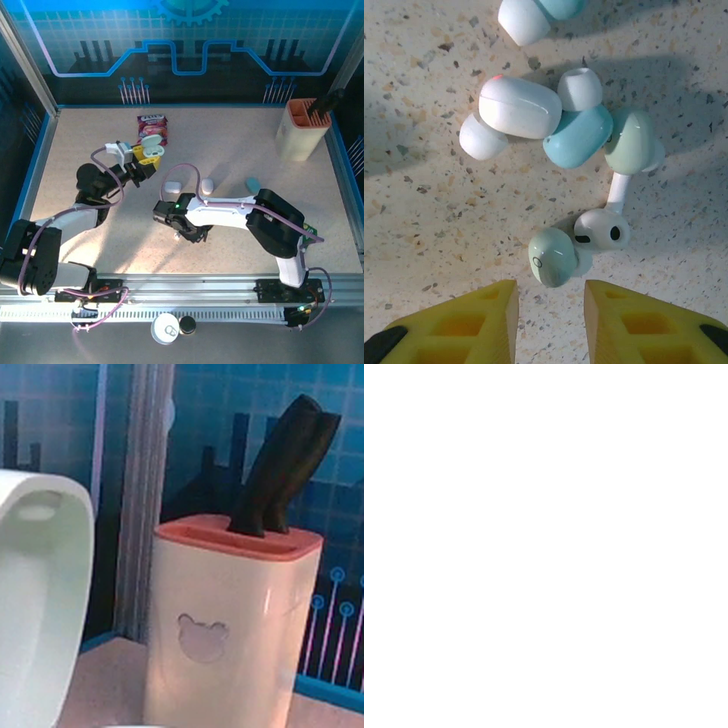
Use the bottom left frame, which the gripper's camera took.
farther of point (228, 594) and point (67, 426): point (67, 426)
viewer distance to point (287, 665): 61.5 centimeters
nearer item, point (165, 657) vs point (202, 398): point (165, 657)
Euclidean distance point (256, 679) to point (67, 426): 37.7 centimeters
camera depth of point (249, 606): 56.1 centimeters
point (256, 679) camera range: 58.2 centimeters
3D dist point (249, 606) to point (228, 594): 2.0 centimeters
